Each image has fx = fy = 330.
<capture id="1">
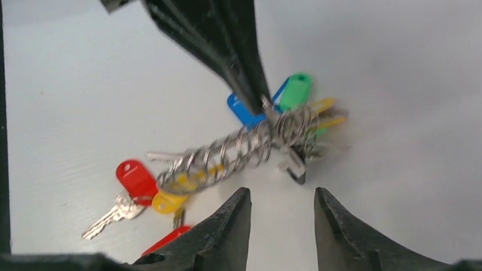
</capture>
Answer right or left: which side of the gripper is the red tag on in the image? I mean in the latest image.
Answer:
left
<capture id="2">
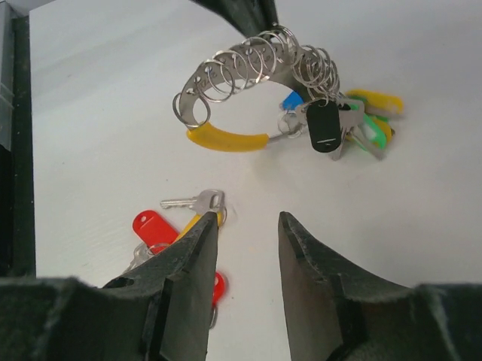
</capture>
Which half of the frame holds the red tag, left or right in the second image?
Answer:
left
